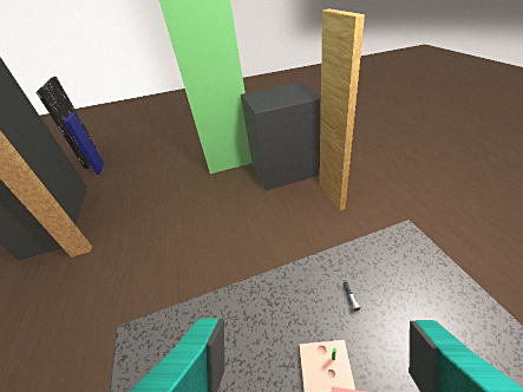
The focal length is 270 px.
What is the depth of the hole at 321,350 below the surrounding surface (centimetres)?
0.6
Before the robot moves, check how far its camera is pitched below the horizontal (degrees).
40
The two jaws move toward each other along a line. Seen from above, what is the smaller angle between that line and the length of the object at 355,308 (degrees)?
77
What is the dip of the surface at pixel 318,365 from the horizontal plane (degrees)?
0
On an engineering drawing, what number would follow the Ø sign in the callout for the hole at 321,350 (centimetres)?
1.6
